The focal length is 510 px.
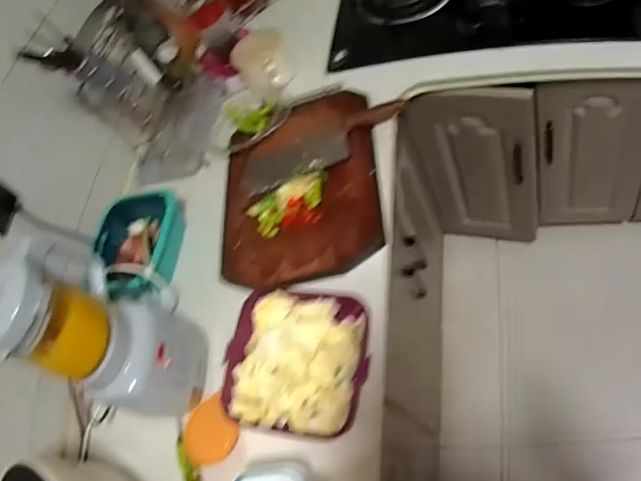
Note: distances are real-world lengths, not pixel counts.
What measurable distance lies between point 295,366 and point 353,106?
1.770 ft

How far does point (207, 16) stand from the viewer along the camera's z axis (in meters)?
1.06

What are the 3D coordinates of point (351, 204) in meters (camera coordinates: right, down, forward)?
(0.050, -0.058, 0.823)

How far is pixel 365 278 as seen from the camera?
2.503ft

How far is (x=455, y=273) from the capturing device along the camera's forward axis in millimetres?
1471

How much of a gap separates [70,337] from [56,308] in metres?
0.05

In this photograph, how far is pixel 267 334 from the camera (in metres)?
0.72

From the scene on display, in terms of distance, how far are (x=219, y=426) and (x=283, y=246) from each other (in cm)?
30.8

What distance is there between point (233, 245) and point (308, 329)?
0.863 ft

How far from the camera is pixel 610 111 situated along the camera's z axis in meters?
0.97

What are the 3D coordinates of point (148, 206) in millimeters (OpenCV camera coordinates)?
(-368, -78, 1037)

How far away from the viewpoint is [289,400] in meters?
0.67

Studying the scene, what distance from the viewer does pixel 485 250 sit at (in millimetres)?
1470

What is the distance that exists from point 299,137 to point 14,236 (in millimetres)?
560

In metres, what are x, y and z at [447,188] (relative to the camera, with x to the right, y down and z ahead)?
(0.323, -0.136, 1.262)

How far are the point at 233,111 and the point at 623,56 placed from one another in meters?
0.81

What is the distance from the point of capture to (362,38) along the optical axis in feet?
3.55

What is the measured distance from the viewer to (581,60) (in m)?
0.84
